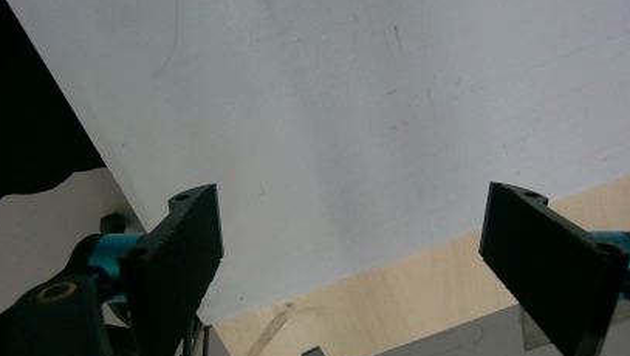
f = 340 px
Depth-wise, of the white sheet at [359, 112] and the surface at [328, 280], the nearer is the white sheet at [359, 112].
The distance from the camera to the surface at [53, 194] comes out to 94 centimetres.
The distance from the camera to the surface at [13, 107] comes out to 33 centimetres.
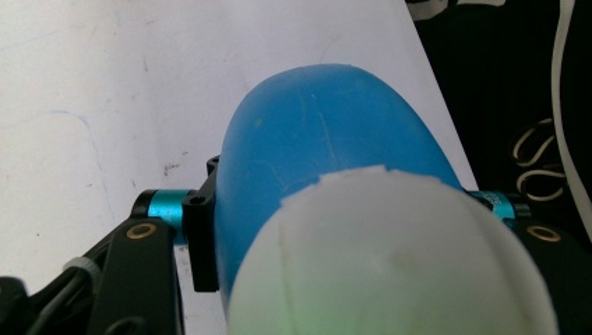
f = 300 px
Depth-wise, of the surface at [302, 265] and the blue bottle at [321, 161], the nearer is the surface at [302, 265].
The distance from the camera to the surface at [140, 271] comes out to 7 centimetres.
The distance from the camera to the surface at [49, 165] comes out to 27 centimetres.
